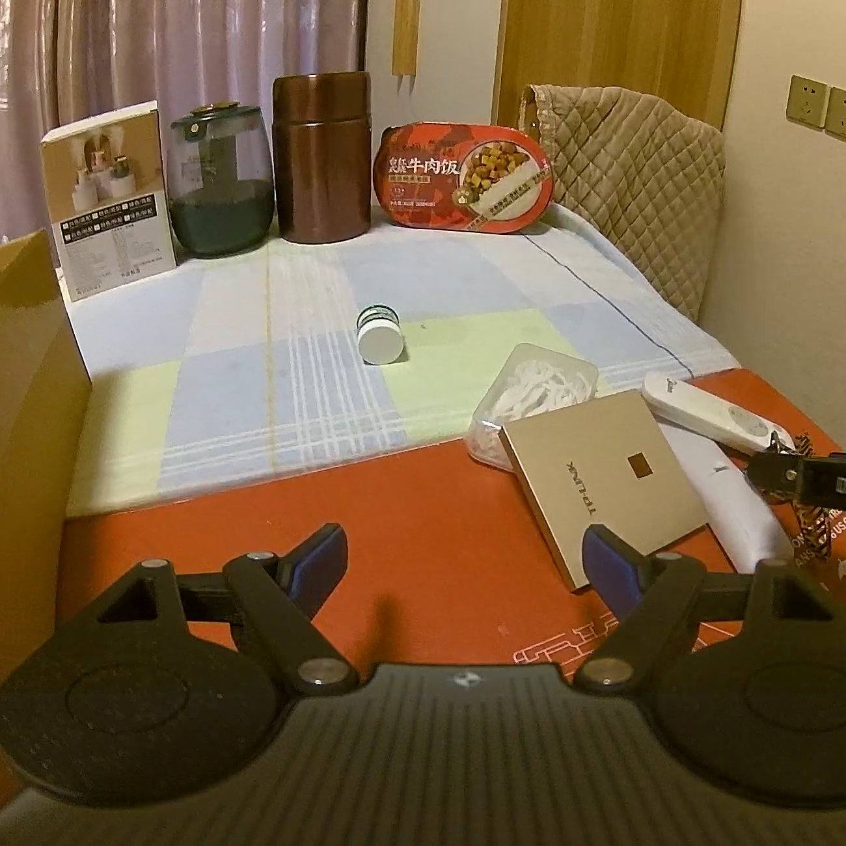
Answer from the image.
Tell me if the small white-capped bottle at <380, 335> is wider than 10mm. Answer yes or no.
Yes
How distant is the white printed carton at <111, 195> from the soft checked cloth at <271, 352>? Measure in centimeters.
27.5
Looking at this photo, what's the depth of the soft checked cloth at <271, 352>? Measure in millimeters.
335
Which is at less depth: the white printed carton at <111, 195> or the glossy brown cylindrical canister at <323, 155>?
white printed carton
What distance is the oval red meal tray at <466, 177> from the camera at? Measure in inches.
20.5
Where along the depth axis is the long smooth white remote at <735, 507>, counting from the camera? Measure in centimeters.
22.7
